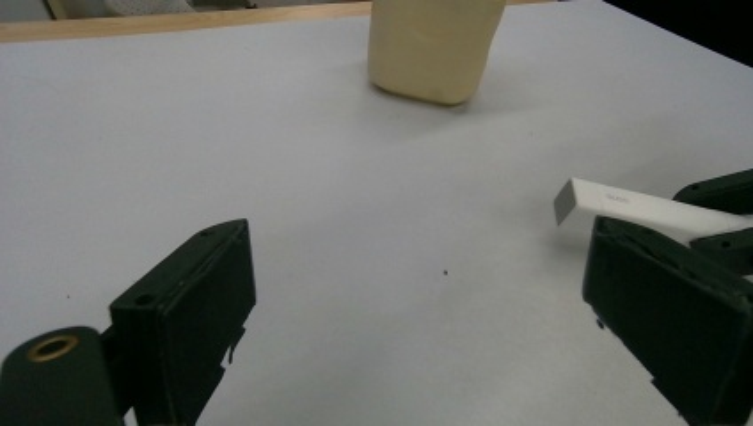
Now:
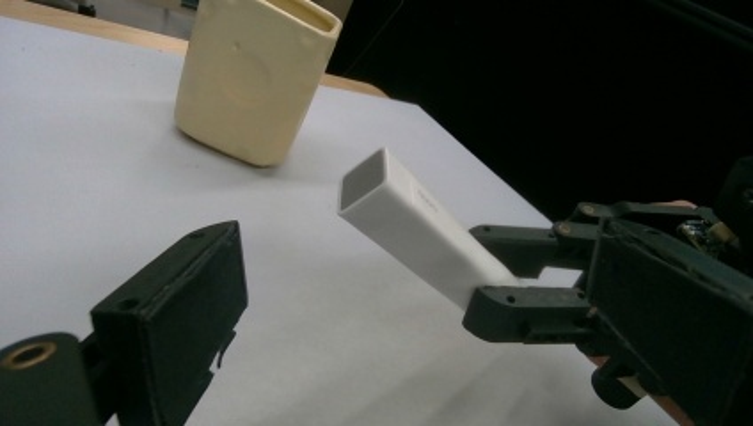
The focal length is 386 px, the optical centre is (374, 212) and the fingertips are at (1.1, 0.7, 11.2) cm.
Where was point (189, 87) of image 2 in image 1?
[378, 42]
